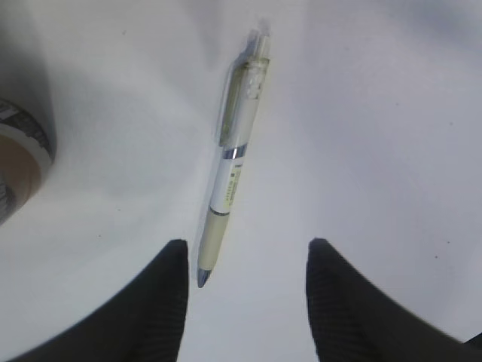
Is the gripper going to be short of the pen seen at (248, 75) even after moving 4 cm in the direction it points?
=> yes
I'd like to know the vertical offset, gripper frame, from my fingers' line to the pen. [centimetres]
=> up 5.1
